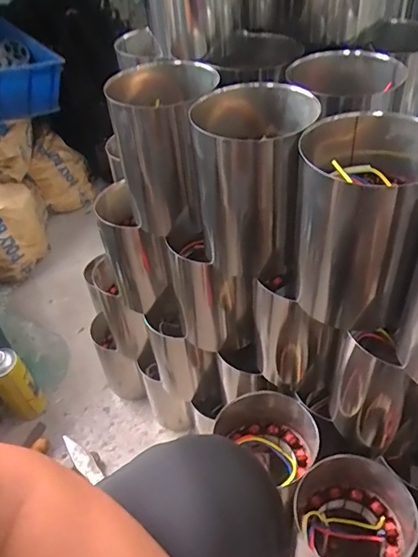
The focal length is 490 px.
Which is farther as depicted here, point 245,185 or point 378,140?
point 245,185

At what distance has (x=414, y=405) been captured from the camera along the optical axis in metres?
0.50

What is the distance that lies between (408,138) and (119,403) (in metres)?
0.74

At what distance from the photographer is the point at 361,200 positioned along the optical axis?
39.9cm

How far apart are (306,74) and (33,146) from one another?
0.97 metres

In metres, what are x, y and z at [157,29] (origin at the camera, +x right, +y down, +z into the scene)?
(-0.062, -0.298, 0.595)

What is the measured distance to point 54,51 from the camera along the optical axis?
124.7cm

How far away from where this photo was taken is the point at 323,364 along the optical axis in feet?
1.96

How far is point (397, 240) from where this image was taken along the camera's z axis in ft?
1.35

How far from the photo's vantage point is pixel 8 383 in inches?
34.25

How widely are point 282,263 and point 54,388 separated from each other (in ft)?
2.11

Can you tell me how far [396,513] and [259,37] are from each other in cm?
58.8

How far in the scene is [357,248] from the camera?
17.21 inches

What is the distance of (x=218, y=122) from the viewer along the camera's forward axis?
1.711 ft

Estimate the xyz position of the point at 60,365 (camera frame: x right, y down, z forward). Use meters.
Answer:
(-0.313, 0.182, 1.032)

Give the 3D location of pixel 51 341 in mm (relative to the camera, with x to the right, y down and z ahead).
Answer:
(-350, 140, 1095)

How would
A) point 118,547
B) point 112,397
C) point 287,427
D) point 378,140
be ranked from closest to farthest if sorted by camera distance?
point 118,547
point 378,140
point 287,427
point 112,397

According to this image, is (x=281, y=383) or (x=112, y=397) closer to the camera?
(x=281, y=383)

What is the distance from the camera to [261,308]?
0.56 metres

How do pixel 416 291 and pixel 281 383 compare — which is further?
pixel 281 383

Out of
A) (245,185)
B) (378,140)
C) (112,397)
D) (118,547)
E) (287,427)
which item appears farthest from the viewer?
(112,397)

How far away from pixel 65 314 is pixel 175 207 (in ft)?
2.19

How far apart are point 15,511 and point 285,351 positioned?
422 millimetres
